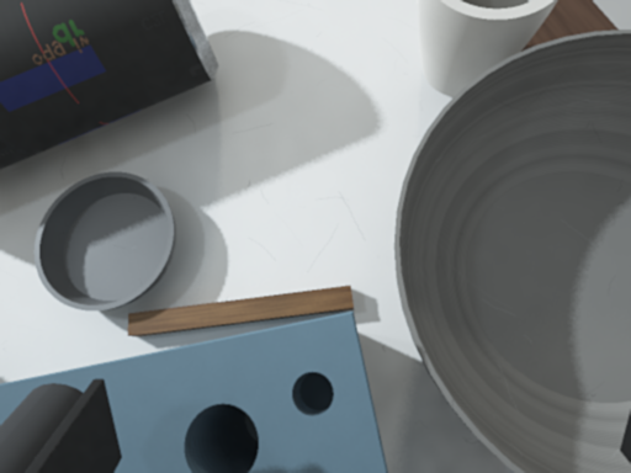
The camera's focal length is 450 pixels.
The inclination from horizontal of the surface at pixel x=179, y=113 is 0 deg.
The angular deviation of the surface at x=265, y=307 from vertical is 90 deg.
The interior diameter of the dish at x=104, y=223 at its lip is 4.9 centimeters.
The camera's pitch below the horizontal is 73 deg.
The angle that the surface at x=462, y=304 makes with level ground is 36 deg.
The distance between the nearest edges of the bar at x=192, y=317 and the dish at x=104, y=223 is 0.3 centimeters.
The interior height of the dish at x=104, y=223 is 1.0 centimeters.
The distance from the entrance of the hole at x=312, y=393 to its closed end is 1.5 centimeters.
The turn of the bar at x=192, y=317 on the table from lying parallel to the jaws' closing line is 5 deg.
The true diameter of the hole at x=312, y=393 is 0.9 centimeters.
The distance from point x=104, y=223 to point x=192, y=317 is 5.5 centimeters.
